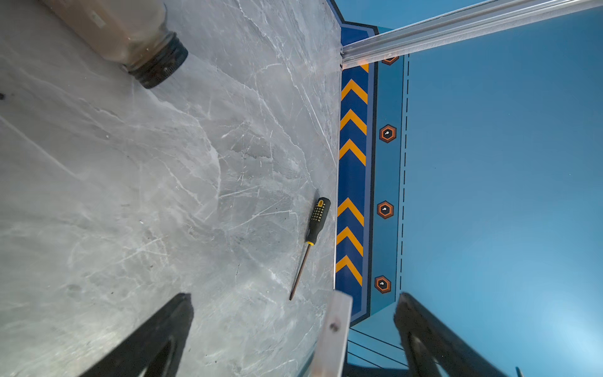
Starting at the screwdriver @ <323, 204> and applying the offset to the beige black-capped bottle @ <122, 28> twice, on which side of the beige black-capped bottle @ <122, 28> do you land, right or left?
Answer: Left
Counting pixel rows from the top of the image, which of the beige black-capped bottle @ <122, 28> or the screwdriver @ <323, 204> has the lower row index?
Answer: The beige black-capped bottle
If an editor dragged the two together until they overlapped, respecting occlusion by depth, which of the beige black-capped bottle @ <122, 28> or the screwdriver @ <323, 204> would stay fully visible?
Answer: The beige black-capped bottle
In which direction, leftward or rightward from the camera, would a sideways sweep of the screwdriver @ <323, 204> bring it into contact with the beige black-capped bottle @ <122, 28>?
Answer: Leftward
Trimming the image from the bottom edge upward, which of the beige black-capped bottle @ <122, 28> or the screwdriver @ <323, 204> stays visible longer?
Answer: The beige black-capped bottle
